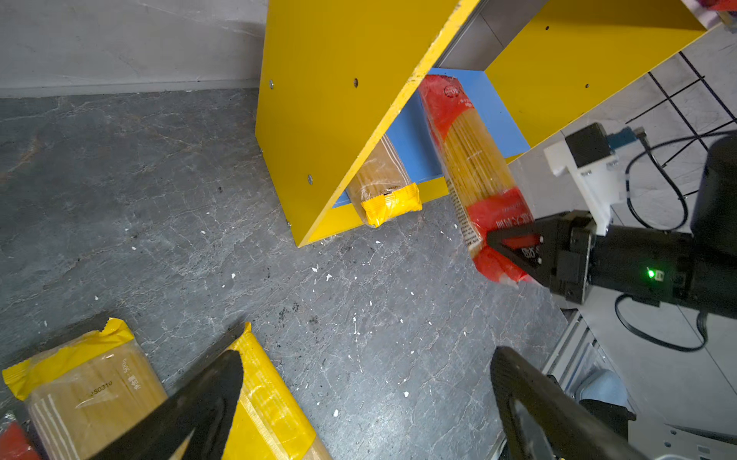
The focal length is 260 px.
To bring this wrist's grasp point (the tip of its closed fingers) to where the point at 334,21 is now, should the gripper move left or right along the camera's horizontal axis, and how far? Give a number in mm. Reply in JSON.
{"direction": "left", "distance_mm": 24}

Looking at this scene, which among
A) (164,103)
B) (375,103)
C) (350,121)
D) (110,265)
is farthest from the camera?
(164,103)

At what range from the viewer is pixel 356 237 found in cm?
45.2

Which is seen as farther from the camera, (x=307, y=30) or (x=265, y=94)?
(x=265, y=94)

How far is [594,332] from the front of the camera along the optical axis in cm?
64.6

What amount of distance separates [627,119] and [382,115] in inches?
23.38

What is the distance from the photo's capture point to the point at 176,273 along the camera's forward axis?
32.1cm

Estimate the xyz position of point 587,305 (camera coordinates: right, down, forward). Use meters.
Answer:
(0.544, 0.205, 0.641)

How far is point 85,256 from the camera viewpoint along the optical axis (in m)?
0.289

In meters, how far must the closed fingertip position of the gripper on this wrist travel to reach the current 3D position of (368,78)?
0.159

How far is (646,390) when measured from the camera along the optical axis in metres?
0.595

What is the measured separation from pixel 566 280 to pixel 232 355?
0.281 meters

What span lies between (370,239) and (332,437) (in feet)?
0.883

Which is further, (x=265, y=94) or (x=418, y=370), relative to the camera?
(x=418, y=370)

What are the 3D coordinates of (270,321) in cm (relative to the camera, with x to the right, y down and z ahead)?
(-13.2, 13.0, 34.5)

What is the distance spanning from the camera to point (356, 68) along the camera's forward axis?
182mm

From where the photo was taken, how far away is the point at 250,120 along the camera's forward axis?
1.453 ft

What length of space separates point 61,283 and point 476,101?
667 mm

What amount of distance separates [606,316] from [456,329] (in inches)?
16.90

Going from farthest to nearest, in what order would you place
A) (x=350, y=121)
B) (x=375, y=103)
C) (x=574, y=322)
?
(x=574, y=322) → (x=350, y=121) → (x=375, y=103)

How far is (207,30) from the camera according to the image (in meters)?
0.388

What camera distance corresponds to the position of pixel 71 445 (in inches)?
8.66

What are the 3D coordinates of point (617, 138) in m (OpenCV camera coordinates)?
(0.219, -0.065, 0.226)

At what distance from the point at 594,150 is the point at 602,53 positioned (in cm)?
34.3

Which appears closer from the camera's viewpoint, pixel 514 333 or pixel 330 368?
pixel 330 368

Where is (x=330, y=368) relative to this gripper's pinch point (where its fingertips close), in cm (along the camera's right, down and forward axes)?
(-5.2, 14.4, 26.2)

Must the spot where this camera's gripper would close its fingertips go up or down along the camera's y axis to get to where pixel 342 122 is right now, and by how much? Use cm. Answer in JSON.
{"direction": "up", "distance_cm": 12.4}
